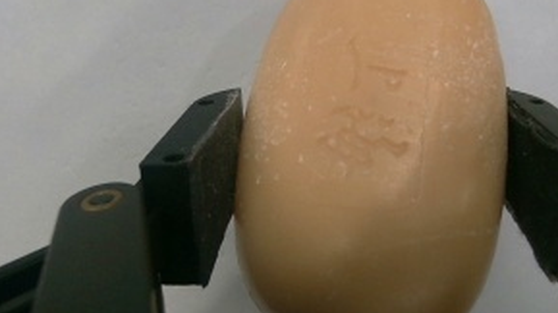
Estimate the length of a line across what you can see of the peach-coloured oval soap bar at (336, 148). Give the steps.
Real size ≈ 5.3 cm
Edge pixels: (241, 140), (505, 164)
Size in the image = sqrt((505 - 241)^2 + (164 - 140)^2) = 265 px
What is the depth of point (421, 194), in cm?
7.2
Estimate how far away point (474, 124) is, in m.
0.078
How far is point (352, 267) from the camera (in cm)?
7.2
